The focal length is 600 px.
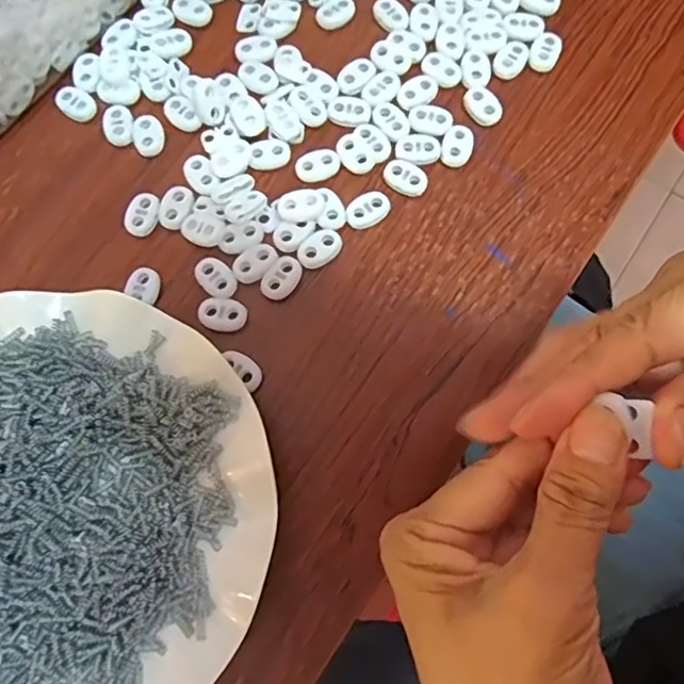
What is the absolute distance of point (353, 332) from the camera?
0.283m

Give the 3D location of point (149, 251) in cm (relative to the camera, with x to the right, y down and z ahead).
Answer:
(-9.5, -4.4, 29.5)

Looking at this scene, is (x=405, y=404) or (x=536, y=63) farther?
(x=536, y=63)

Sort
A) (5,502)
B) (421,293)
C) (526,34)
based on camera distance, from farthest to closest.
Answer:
1. (526,34)
2. (421,293)
3. (5,502)

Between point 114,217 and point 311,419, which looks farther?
point 114,217

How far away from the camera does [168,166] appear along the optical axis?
30.6 cm

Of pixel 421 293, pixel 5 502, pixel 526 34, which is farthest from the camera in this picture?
pixel 526 34

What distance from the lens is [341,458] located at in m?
0.266

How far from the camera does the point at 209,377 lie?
9.97 inches

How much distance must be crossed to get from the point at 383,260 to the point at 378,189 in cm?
3.8

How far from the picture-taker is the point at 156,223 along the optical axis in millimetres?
296

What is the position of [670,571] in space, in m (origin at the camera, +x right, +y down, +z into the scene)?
(0.198, 0.138, 0.360)

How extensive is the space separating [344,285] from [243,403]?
7.8 centimetres

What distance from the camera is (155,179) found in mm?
305

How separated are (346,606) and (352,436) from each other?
7.2 cm

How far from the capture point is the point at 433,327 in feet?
0.930

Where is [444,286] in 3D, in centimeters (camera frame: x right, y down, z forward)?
(5.0, -2.7, 28.9)

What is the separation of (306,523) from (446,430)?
7.4cm

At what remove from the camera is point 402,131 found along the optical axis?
30.5 cm

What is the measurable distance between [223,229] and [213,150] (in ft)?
0.148

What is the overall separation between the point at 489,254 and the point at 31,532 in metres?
0.237

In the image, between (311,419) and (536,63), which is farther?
(536,63)

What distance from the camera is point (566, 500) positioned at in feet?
0.564
